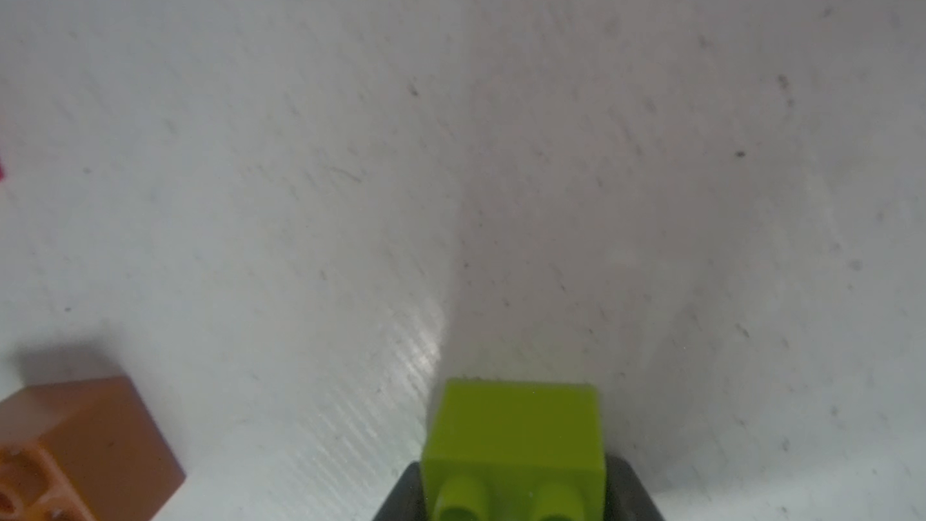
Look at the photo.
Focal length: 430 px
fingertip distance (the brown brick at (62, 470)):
8.7cm
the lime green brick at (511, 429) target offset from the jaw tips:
0.0cm to the right, then 2.4cm up, then 0.9cm back
